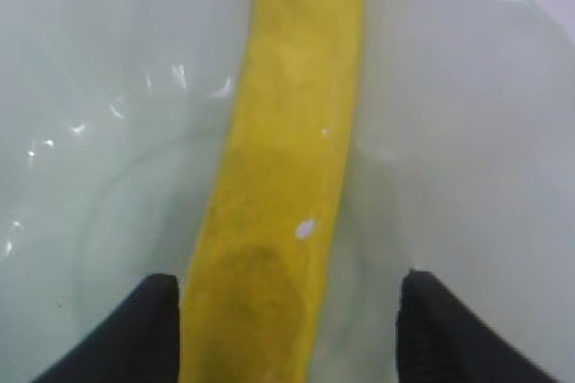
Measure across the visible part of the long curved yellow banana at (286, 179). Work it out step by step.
Actual span ≈ 3.5 cm
Edges: (219, 167), (341, 190)
Span in pixels = √((341 - 219)² + (190 - 167)²) = 124 px
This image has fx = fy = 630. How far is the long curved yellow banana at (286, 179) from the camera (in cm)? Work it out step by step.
Distance from the camera = focal length · actual span / span in pixels = 630 · 3.5 / 124 = 17.8 cm
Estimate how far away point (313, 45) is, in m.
0.17
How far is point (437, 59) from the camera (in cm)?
19.3
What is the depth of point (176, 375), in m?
0.11
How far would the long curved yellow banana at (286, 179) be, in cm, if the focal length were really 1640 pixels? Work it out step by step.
Distance from the camera = focal length · actual span / span in pixels = 1640 · 3.5 / 124 = 46.3 cm
